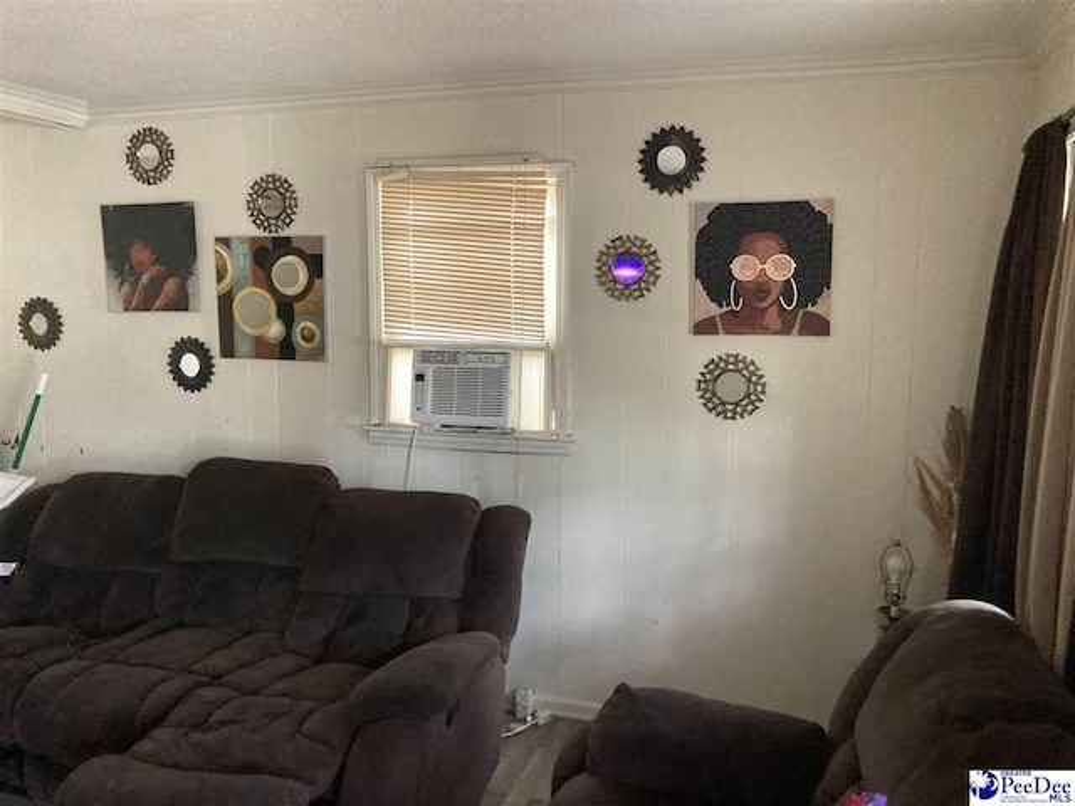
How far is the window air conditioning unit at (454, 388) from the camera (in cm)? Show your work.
Edge pixels: (411, 388), (511, 388)
Actual span ≈ 37.1 cm
Span in pixels = 511 - 411 = 100 px
Focal length ≈ 820 px
Distance = focal length * actual span / span in pixels = 820 * 37.1 / 100 = 304.2 cm
